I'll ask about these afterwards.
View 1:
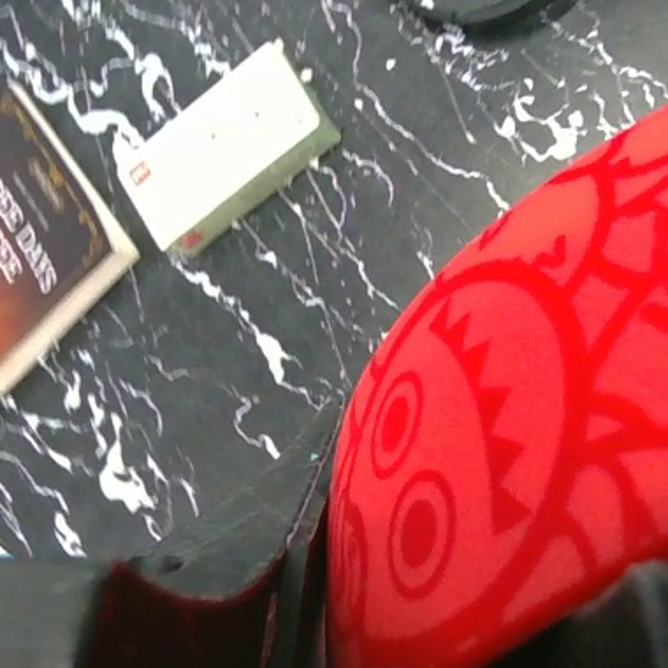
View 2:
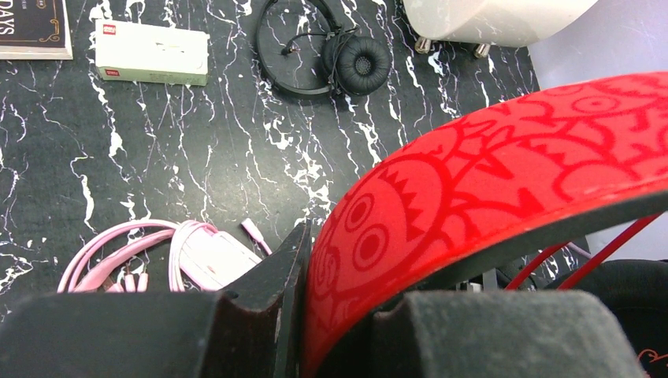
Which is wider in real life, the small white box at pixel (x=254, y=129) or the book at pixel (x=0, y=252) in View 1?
The book.
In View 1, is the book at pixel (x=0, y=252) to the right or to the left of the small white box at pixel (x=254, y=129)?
Left.
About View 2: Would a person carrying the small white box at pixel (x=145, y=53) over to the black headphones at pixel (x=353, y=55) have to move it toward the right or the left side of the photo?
Right.
